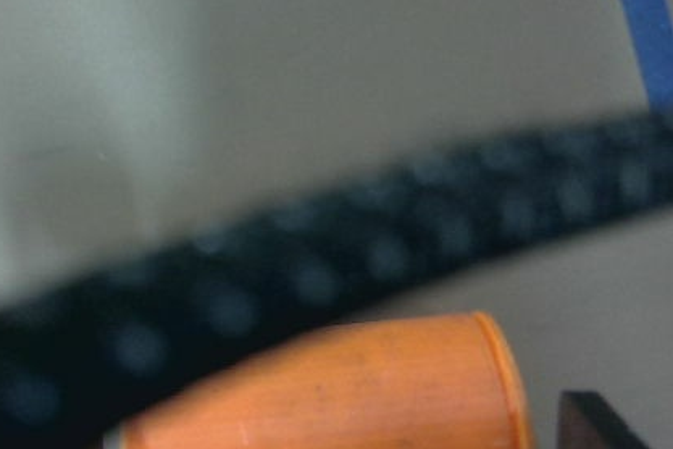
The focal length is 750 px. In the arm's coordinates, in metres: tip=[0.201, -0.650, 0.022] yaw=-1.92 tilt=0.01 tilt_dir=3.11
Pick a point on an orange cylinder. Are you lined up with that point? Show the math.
Orange cylinder: at (381, 423)
Going straight down, the gripper lands at: (323, 412)
Gap right in the picture ≈ 0.010 m
Gap up in the picture ≈ 0.004 m
Picture right, in the arm's axes = (cos(yaw), sin(yaw)) = (cos(-1.92), sin(-1.92)) = (-0.342, -0.940)
Picture up, in the arm's axes = (-sin(yaw), cos(yaw)) = (0.940, -0.342)
Move = gap right · picture right + gap up · picture up = 0.010 · (-0.342, -0.940) + 0.004 · (0.940, -0.342) = (0.000, -0.011) m
Target = tip + move = (0.201, -0.650) + (0.000, -0.011) = (0.201, -0.661) m
Length of the move = √(0.000² + (-0.011)²) = 0.011 m
Lined up (within 0.02 m)? 0.011 < 0.02, so yes
